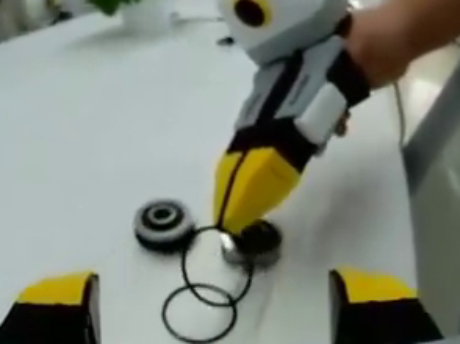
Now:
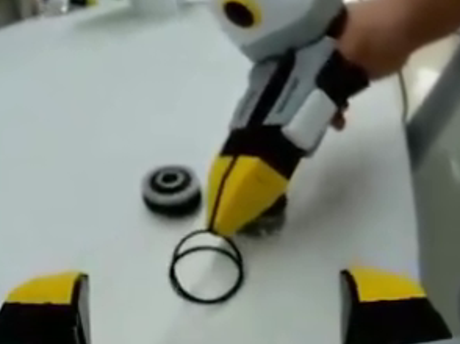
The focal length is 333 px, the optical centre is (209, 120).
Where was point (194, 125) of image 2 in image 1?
[190, 147]
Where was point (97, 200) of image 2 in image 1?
[93, 226]
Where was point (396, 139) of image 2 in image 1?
[394, 158]
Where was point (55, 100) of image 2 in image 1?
[49, 121]
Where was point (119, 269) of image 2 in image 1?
[116, 297]
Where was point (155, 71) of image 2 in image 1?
[150, 90]
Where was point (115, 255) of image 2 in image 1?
[111, 283]
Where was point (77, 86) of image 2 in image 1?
[71, 107]
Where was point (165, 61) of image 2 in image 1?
[159, 80]
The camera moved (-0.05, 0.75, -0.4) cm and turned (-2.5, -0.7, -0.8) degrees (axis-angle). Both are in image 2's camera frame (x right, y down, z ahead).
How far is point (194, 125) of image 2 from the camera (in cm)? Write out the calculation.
Match in image 1: (190, 147)
Lens distortion: small
With the camera's turn undone = (190, 147) rotated by (2.5, 0.7, 0.8) degrees = (194, 132)
Disparity in y = 132 - 125 = 7 px, too small to triangulate
Estimated depth ≈ 34.1 cm
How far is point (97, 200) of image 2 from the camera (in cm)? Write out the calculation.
Match in image 1: (93, 226)
Lens distortion: too large to triangulate
Estimated depth ≈ 24.4 cm
